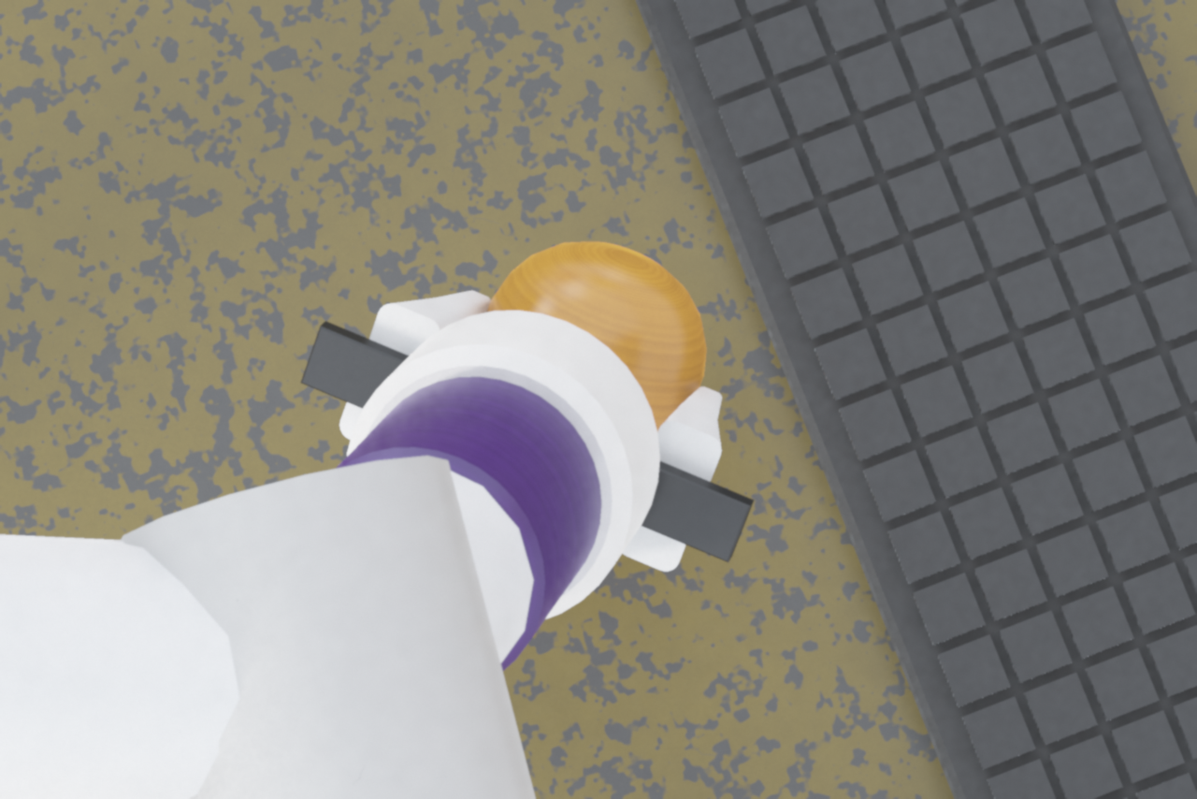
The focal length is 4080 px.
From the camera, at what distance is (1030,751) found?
116.5 cm

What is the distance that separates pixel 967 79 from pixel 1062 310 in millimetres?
73

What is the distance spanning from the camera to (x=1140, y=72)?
119.3 centimetres

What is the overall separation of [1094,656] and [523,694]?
165mm

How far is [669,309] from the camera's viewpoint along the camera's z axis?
42.34 inches

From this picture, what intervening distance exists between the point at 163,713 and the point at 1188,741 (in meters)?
0.420

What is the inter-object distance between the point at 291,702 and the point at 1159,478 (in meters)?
0.412

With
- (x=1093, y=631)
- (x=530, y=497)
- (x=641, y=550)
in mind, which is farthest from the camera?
(x=1093, y=631)

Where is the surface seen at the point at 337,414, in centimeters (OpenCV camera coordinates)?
(-7.6, 0.4, 119.3)

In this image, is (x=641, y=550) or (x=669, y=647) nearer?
(x=641, y=550)

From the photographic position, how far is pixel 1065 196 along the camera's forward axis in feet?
3.885

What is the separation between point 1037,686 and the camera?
45.98 inches

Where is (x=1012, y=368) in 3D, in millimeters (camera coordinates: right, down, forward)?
(119, -9, 1177)

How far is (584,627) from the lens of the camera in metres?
1.185

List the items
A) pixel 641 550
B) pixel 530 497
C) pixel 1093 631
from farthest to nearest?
pixel 1093 631
pixel 641 550
pixel 530 497

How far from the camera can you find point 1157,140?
3.902 feet

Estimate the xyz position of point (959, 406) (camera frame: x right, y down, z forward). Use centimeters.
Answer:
(10.4, 0.2, 117.6)

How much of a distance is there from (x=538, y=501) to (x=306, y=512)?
110mm

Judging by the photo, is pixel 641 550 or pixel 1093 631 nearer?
pixel 641 550

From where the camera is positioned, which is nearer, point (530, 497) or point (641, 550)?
point (530, 497)

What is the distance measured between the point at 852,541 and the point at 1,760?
1.327 feet

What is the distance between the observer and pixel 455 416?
0.949m

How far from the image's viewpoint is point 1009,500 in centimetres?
117.5
